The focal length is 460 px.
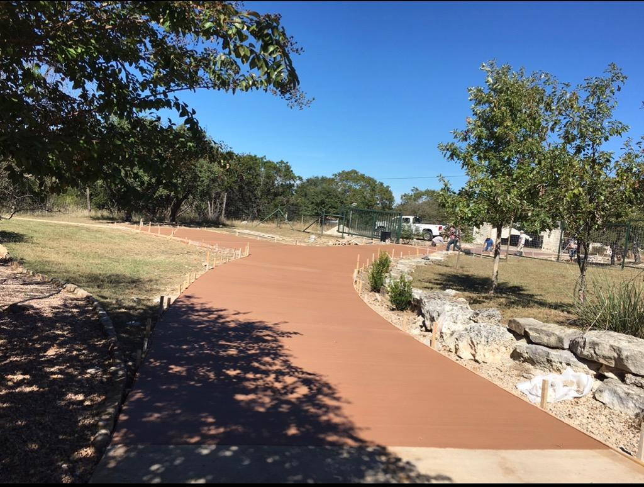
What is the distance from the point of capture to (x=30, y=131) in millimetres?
3623

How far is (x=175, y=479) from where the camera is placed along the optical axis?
322 cm

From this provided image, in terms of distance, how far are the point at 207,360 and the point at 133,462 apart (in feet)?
8.28

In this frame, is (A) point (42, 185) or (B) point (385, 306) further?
(B) point (385, 306)

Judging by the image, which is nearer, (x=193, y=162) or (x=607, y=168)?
(x=193, y=162)

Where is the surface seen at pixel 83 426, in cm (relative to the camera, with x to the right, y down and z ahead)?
(-210, 161, 405)

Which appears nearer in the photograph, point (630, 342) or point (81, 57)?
point (81, 57)

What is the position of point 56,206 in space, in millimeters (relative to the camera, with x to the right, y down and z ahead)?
(-15108, -2097, 26250)

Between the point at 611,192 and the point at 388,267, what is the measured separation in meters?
7.40

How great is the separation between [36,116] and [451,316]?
686 cm

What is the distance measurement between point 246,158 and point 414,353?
36.8 meters

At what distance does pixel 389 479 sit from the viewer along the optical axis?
11.3 feet

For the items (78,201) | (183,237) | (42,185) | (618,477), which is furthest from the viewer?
(78,201)

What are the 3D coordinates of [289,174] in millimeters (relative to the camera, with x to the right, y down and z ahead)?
(-3312, -7041, 47094)

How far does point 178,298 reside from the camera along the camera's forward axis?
9.62 metres

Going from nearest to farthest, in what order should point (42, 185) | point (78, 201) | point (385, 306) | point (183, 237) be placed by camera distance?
point (42, 185) → point (385, 306) → point (183, 237) → point (78, 201)

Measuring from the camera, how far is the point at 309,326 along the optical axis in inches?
339

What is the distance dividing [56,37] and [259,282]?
928 cm

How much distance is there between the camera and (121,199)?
4617 mm

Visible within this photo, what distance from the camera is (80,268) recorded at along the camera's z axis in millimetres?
11922

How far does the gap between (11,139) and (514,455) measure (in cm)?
484

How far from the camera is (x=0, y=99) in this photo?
363cm

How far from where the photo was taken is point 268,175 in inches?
1766
